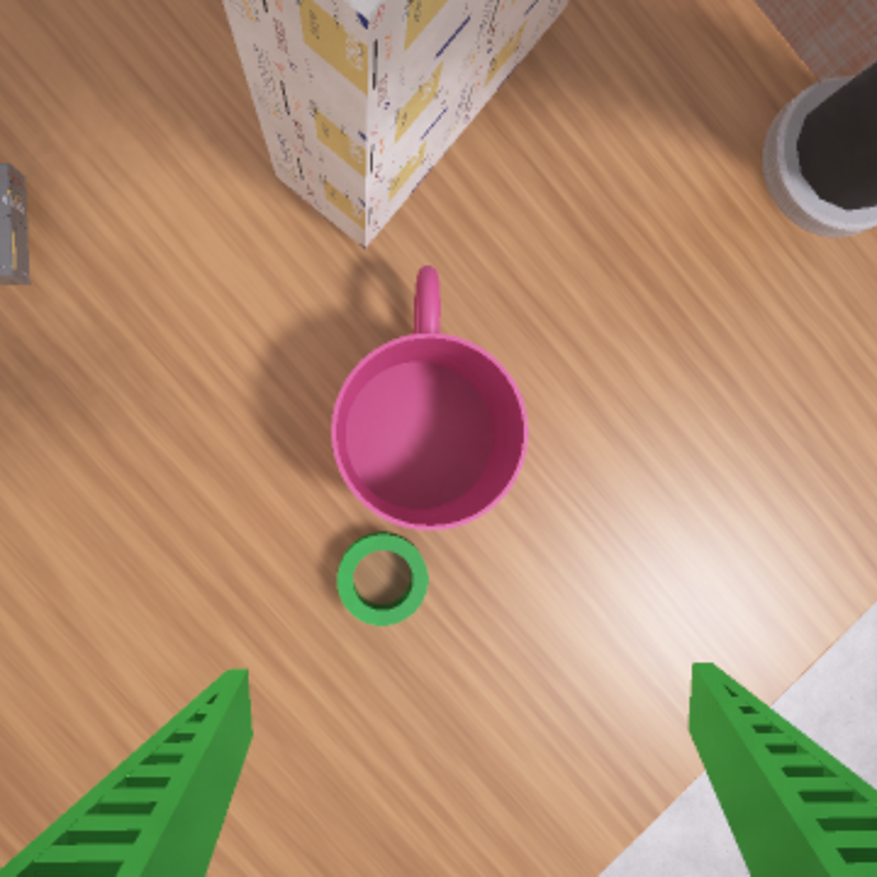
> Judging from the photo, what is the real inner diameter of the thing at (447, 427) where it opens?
87 mm
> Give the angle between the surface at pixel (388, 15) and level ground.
89 deg
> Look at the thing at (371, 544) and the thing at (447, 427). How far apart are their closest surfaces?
12 mm
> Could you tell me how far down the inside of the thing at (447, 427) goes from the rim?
74 mm
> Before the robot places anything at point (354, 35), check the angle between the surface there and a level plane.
90 deg
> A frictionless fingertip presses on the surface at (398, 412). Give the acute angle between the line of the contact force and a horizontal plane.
90 deg
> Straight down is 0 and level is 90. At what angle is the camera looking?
5 deg
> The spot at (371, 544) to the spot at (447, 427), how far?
77 mm
